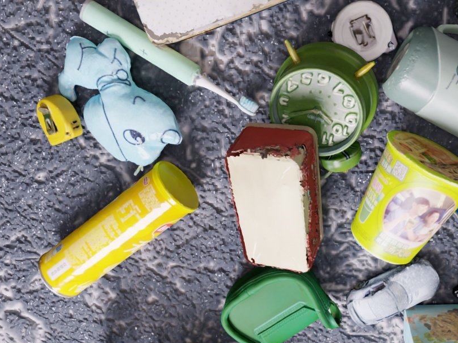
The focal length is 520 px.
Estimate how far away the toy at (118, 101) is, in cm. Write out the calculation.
Edges: (69, 40), (158, 157)
Real span across the line of sight ≈ 17.1 cm
Span in pixels = √((158 − 69)² + (157 − 40)²) = 147 px
Depth = focal length × real span ÷ span in pixels = 520 × 17.1 ÷ 147 = 60.5 cm
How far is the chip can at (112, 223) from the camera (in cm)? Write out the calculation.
Edges: (43, 281), (188, 177)
Real span across the line of sight ≈ 22.0 cm
Span in pixels = √((188 − 43)² + (281 − 177)²) = 178 px
Depth = focal length × real span ÷ span in pixels = 520 × 22.0 ÷ 178 = 64.3 cm
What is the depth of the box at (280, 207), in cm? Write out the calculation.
Edges: (269, 123), (278, 268)
Real span across the line of sight ≈ 16.1 cm
Span in pixels = √((278 − 269)² + (268 − 123)²) = 145 px
Depth = focal length × real span ÷ span in pixels = 520 × 16.1 ÷ 145 = 57.7 cm
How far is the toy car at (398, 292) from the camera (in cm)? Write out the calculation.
Edges: (348, 312), (436, 272)
Real span across the line of sight ≈ 12.3 cm
Span in pixels = √((436 − 348)² + (312 − 272)²) = 97 px
Depth = focal length × real span ÷ span in pixels = 520 × 12.3 ÷ 97 = 65.9 cm
